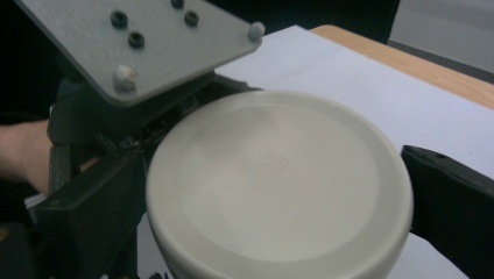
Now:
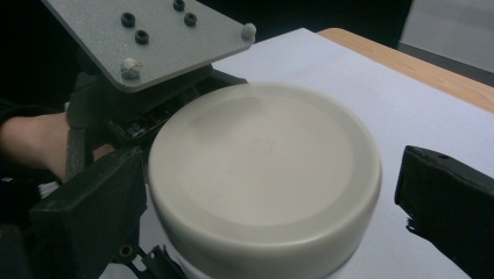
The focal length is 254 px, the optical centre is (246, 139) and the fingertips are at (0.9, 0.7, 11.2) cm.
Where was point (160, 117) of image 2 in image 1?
[155, 128]
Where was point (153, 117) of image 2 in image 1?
[148, 129]
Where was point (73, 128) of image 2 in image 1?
[57, 144]
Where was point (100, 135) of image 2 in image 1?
[88, 149]
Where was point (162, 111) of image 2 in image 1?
[158, 120]
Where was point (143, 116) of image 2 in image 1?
[137, 128]
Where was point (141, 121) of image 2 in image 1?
[135, 133]
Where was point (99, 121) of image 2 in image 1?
[87, 135]
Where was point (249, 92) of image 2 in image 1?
[256, 101]
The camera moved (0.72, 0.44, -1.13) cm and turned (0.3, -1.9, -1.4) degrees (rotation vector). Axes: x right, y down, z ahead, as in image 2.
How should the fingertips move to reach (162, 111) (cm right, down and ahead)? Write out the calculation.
In image 1: (158, 120)
Lens distortion: small
Corrected for the turn = (158, 120) rotated by (-0.3, 1.9, 1.4) degrees = (168, 120)
Disparity in y = 120 - 111 = 9 px, too small to triangulate
Estimated depth ≈ 12.3 cm
Right of the camera = (x - centre x) * depth / focal length = (162 - 246) * 12.3 / 254 = -4.1 cm
Down from the camera = (y - centre y) * depth / focal length = (111 - 139) * 12.3 / 254 = -1.4 cm
From the fingertips = (right, down, depth) - fingertips = (-4.1, -1.4, 12.3) - (0.9, 0.7, 11.2) = (-5.0, -2.1, 1.1) cm
Would closing now pinch that exact spot? no
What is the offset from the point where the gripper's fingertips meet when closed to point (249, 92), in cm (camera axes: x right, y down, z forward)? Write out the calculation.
In image 1: (256, 101)
Lens distortion: small
Corrected for the turn = (256, 101) rotated by (-0.3, 1.9, 1.4) degrees = (265, 103)
Disparity in x = 265 - 249 = 16 px
Pixels from centre = 265 - 246 = 19 px
Depth = (focal length * move right - pixels from centre * move ahead) / disparity = (254 * 0.72 - 19 * (-1.13)) / 16 = (182.88 - (-21.47)) / 16 = 204.35 / 16 = 12.8 cm
Right of the camera = (x - centre x) * depth / focal length = (249 - 246) * 12.8 / 254 = 0.2 cm
Down from the camera = (y - centre y) * depth / focal length = (92 - 139) * 12.8 / 254 = -2.4 cm
From the fingertips = (right, down, depth) - fingertips = (0.2, -2.4, 12.8) - (0.9, 0.7, 11.2) = (-0.7, -3.1, 1.6) cm
Would closing now pinch that exact spot? no
